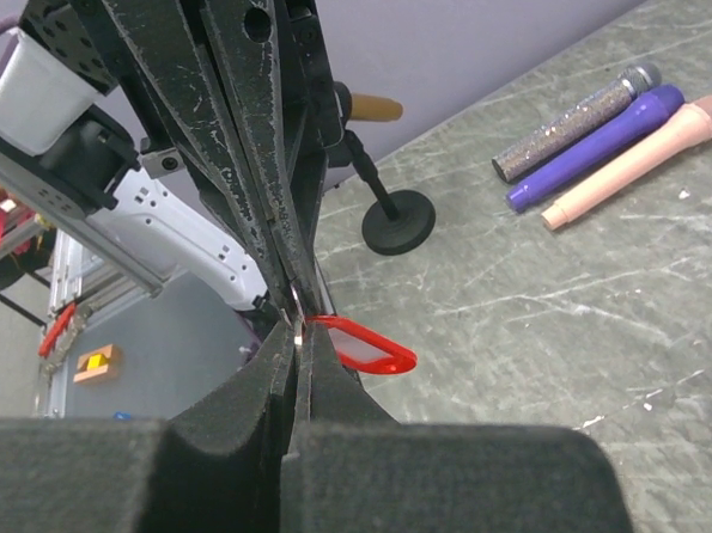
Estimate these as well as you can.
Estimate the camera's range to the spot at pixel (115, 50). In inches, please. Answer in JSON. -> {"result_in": 6.2}
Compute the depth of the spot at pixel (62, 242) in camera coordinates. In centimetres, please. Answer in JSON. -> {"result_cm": 116.6}
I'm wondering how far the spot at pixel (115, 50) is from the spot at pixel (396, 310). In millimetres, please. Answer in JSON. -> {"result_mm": 563}
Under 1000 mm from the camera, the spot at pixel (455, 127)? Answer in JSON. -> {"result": true}
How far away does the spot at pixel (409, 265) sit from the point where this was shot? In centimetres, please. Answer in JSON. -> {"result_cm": 72.0}
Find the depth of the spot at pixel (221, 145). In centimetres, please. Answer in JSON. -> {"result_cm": 14.1}
